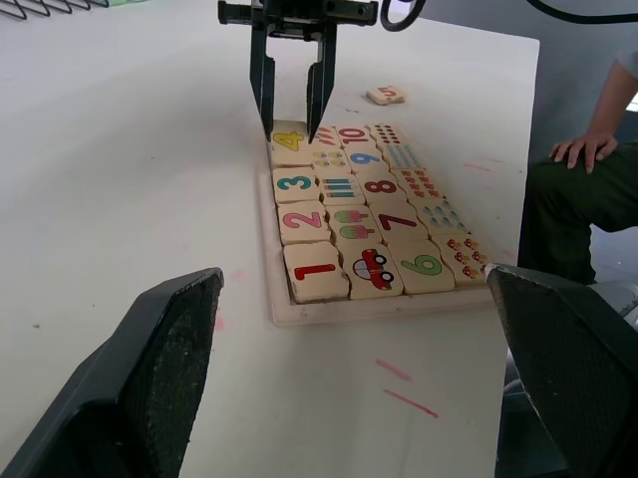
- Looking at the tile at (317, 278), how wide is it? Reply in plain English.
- roughly 0.026 metres
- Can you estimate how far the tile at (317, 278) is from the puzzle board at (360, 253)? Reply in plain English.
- ~0.031 metres
